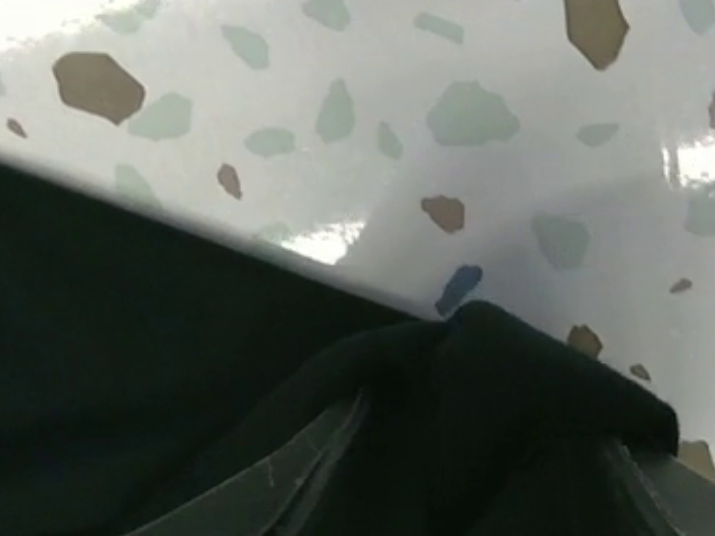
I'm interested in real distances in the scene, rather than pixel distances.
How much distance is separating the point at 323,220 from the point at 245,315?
0.107 feet

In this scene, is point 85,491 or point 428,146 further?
point 85,491

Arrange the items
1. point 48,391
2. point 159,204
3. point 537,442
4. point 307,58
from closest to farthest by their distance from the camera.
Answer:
point 537,442 < point 307,58 < point 159,204 < point 48,391

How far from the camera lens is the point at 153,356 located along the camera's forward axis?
8.59 inches

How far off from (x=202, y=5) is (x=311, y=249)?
59mm

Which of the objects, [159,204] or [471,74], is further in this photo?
[159,204]

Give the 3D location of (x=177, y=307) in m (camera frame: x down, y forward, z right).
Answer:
(0.010, 0.212, -0.044)

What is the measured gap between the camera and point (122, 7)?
0.19 metres

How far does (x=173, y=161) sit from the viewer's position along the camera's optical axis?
0.20 m

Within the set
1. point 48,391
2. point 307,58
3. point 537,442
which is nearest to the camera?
point 537,442

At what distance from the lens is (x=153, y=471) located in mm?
230

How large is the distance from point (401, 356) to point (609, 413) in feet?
0.24

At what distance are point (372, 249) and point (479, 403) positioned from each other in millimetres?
51

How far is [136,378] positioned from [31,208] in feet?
0.16

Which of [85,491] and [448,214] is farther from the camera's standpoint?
[85,491]

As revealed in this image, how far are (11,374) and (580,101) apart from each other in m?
0.16

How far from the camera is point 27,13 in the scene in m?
0.19

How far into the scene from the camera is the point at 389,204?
19.2 cm

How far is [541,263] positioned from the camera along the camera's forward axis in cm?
18.8

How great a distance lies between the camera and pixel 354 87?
0.18 m

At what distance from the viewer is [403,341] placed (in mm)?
189

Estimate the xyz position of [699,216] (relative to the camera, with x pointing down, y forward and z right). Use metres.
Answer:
(-0.012, 0.174, 0.077)

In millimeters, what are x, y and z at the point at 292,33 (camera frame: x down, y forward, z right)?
(-50, 181, -13)
